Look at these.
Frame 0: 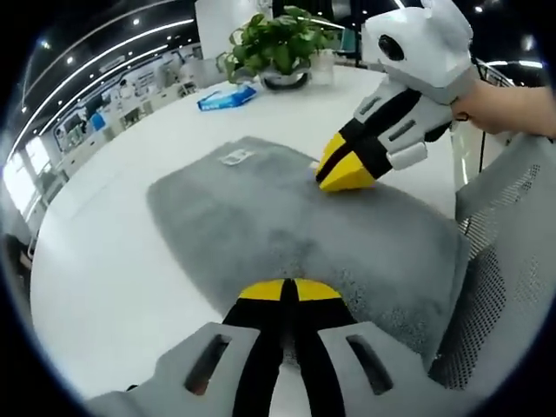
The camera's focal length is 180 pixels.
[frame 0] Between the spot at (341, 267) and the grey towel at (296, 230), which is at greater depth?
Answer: grey towel at (296, 230)
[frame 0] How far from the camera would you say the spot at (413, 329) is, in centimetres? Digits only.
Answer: 8.8
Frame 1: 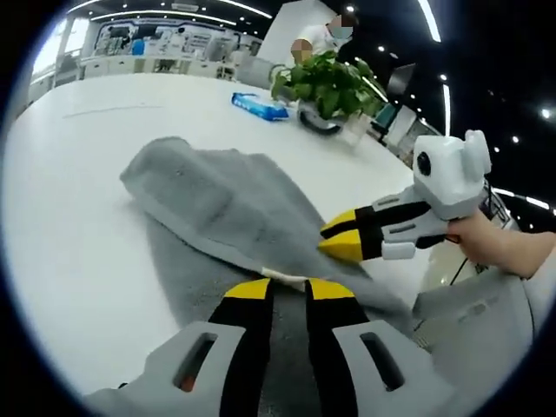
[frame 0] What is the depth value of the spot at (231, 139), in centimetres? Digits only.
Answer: 31.6
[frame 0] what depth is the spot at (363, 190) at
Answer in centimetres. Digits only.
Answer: 19.1
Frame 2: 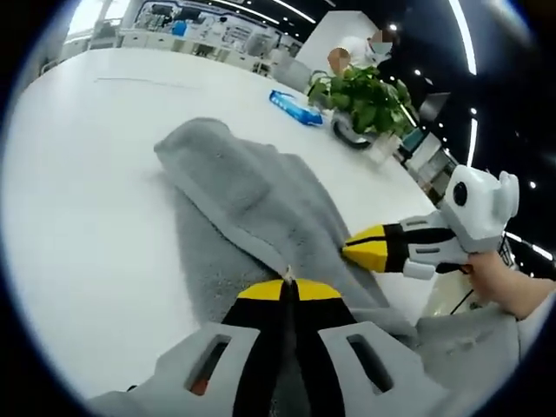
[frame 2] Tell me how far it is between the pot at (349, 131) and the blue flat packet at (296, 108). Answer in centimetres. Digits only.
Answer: 19.2
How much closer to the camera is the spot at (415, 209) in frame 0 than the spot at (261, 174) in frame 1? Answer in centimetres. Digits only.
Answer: 7.3
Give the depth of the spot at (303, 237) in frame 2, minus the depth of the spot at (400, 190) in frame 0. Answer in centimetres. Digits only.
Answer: -3.7
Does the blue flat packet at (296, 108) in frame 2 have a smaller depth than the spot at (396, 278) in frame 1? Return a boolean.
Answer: false
